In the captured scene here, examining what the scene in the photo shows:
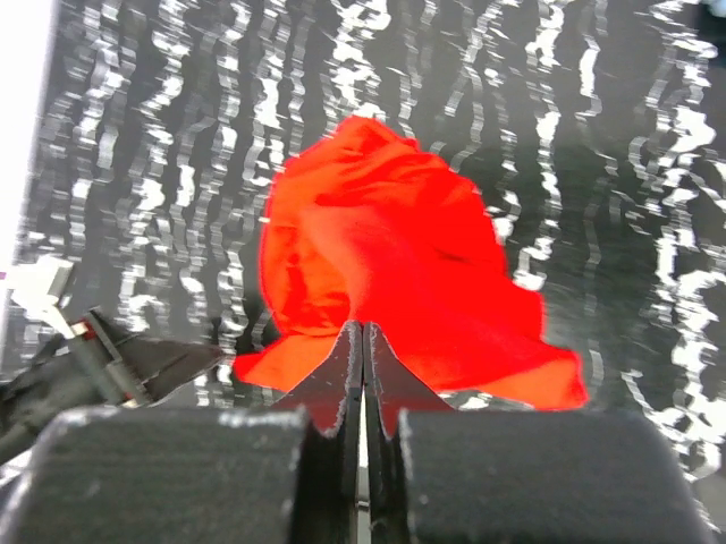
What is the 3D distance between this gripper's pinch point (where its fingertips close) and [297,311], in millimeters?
325

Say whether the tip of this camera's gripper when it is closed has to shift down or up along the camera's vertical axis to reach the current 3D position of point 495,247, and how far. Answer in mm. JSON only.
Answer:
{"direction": "up", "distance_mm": 48}

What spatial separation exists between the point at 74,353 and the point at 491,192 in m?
0.41

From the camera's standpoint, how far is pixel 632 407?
0.39 meters

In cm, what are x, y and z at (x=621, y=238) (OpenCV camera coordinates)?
(23.6, -3.6, 41.0)

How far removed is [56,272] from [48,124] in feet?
1.33

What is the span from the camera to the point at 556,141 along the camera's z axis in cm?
43.7

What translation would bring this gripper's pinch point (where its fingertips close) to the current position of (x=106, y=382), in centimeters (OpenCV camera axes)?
(-22.0, 7.0, 22.3)

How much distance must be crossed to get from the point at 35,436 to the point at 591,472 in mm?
41

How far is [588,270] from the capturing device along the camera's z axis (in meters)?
0.41

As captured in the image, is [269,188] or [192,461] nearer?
[192,461]

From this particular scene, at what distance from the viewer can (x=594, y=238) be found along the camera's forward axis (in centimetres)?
41.7

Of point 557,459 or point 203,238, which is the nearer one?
point 557,459

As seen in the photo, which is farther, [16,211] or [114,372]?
[16,211]

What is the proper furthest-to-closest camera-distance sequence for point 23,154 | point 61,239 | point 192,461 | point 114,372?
point 23,154 > point 61,239 > point 114,372 > point 192,461

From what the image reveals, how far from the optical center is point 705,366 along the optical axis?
0.38 meters

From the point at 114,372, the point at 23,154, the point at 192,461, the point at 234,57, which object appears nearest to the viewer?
the point at 192,461

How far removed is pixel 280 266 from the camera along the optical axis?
1.572ft

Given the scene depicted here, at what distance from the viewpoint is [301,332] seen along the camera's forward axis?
45.7 centimetres

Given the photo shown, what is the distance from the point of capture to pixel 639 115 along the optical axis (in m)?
0.42

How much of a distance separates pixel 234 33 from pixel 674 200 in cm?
54.2

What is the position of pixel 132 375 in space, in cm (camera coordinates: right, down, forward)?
(-19.9, 8.3, 37.2)

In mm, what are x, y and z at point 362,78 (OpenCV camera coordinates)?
(-6, -228, 508)

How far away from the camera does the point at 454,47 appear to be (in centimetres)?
48.0

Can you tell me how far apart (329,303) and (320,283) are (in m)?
0.02

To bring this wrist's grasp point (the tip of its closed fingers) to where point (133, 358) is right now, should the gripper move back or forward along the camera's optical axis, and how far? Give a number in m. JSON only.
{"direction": "forward", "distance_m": 0.232}

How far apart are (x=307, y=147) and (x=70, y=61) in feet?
1.41
